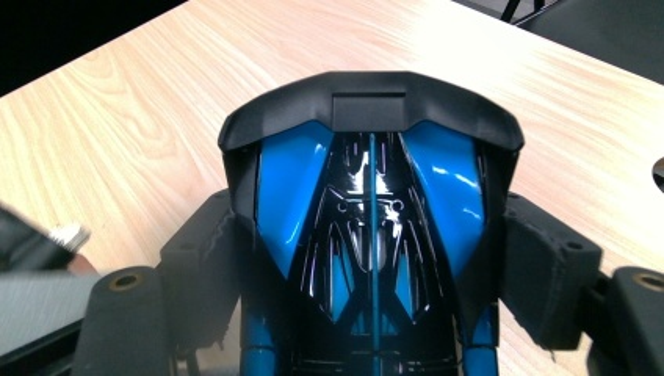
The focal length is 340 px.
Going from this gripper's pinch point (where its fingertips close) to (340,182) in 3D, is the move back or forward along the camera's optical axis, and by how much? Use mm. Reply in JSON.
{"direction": "back", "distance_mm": 31}

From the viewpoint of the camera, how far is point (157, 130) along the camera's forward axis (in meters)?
0.333

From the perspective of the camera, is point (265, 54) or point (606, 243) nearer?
point (606, 243)

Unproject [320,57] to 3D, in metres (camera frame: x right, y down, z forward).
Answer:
(-0.012, -0.139, 0.363)

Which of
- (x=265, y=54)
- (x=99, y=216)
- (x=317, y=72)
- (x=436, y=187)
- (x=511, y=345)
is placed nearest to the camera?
(x=436, y=187)

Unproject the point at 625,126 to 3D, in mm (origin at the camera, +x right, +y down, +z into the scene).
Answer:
(235, -49, 270)

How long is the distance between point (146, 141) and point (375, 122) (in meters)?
0.313

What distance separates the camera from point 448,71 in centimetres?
32.8

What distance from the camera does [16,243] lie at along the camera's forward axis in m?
0.102

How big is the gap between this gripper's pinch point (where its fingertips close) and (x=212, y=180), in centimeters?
21.0

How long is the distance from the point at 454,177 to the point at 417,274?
0.078 feet

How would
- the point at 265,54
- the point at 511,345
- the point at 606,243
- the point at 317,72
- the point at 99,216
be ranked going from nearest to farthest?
1. the point at 511,345
2. the point at 606,243
3. the point at 99,216
4. the point at 317,72
5. the point at 265,54

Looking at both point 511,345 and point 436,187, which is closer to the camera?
point 436,187

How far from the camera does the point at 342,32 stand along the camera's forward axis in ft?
1.255

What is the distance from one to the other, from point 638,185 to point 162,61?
468 millimetres

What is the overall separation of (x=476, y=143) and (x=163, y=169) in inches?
11.44

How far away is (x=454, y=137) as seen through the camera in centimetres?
7.9

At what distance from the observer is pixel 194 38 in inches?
16.27

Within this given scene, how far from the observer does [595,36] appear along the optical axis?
2.238 ft

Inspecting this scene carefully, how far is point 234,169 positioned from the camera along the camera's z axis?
3.19 inches

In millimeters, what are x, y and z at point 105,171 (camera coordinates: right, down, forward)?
(-208, -15, 312)

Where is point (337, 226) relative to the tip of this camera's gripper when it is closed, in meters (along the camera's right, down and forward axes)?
(-0.007, 0.003, -0.032)

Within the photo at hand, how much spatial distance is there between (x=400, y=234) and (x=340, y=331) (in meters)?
0.026

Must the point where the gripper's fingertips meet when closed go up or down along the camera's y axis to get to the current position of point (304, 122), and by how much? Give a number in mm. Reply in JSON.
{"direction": "up", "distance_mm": 22}

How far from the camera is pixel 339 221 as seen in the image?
0.265ft

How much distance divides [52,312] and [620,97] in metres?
0.385

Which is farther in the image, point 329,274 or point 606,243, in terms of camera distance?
point 606,243
